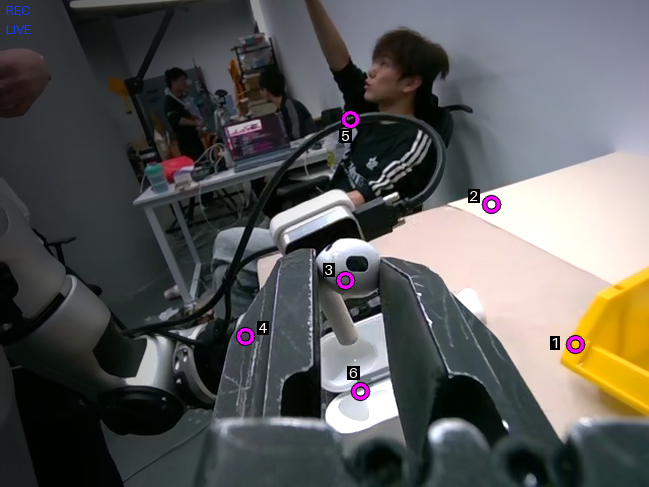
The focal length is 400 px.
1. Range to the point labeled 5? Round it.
28 cm
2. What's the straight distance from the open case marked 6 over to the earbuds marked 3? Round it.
32 cm
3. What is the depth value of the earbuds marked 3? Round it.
10 cm
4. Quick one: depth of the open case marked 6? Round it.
39 cm
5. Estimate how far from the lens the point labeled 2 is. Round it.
76 cm
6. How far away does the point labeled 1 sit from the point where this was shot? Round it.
31 cm
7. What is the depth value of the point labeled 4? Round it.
7 cm
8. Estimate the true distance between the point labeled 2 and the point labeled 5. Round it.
56 cm
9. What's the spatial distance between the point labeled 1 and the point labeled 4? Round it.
33 cm
